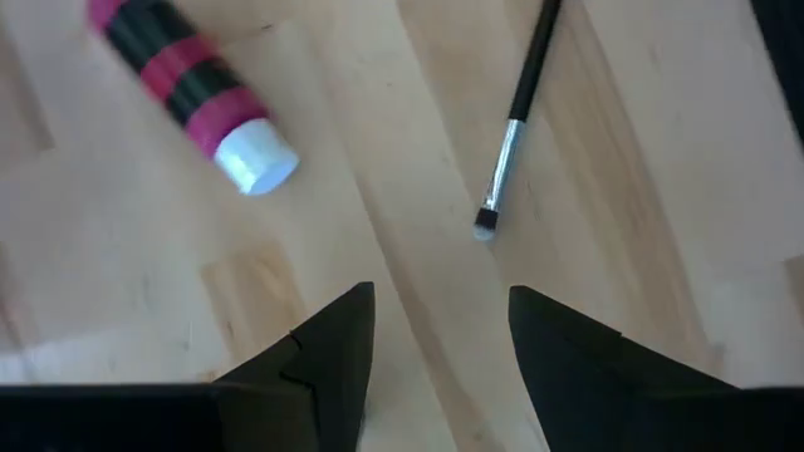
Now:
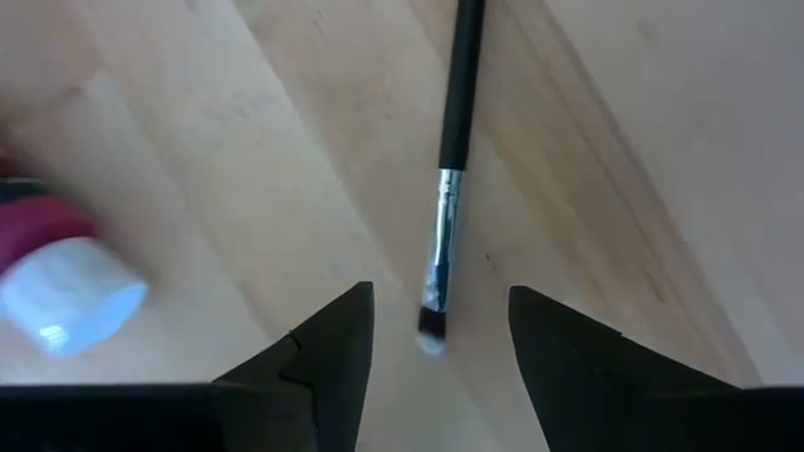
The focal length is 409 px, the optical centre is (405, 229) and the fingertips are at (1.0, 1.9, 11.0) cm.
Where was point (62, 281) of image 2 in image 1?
[256, 146]
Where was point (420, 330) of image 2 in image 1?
[475, 225]
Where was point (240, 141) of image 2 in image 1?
[375, 79]
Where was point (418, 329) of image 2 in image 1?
[473, 225]
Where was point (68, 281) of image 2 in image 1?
[260, 147]
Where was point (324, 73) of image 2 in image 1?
[443, 40]
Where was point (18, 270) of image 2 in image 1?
[232, 134]
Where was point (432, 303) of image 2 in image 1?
[490, 206]
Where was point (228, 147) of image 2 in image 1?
[366, 82]
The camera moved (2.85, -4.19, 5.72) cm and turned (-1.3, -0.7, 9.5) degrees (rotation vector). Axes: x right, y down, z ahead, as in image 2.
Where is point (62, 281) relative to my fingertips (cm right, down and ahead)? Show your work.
In image 1: (256, 146)
Lens distortion: small
With the camera's turn undone = (256, 146) rotated by (1.3, 0.7, -9.5) degrees = (249, 162)
Shift in x = 249 - 62 = 187 px
Pixels from centre = 249 - 405 = -156 px
Depth = (focal length × move right - pixels from centre × move ahead) / shift = (409 × 2.85 - (-156) × 5.72) / 187 = (1165.65 - (-892.32)) / 187 = 2057.97 / 187 = 11.0 cm
Right of the camera ≈ -9.4 cm
Down from the camera ≈ 1.4 cm
Offset = (right, down, depth) - fingertips = (-9.4, 1.4, 11.0) - (1.0, 1.9, 11.0) = (-10.4, -0.5, 0.0) cm
Between the fingers? no
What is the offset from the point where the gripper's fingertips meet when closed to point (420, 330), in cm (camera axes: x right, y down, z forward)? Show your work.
In image 1: (475, 225)
Lens distortion: small
With the camera's turn undone = (475, 225) rotated by (1.3, 0.7, -9.5) degrees = (478, 204)
Shift in y = 204 - 330 = -126 px
Pixels from centre = 204 - 229 = -25 px
Depth = (focal length × move down - pixels from centre × move ahead) / shift = (409 × (-4.19) - (-25) × 5.72) / (-126) = (-1713.71 - (-143)) / (-126) = -1570.71 / (-126) = 12.5 cm
Right of the camera = (x - centre x) × depth / focal length = (420 - 405) × 12.5 / 409 = 0.5 cm
Down from the camera = (y - centre y) × depth / focal length = (330 - 229) × 12.5 / 409 = 3.1 cm
Offset = (right, down, depth) - fingertips = (0.5, 3.1, 12.5) - (1.0, 1.9, 11.0) = (-0.5, 1.2, 1.5) cm
Between the fingers? maybe
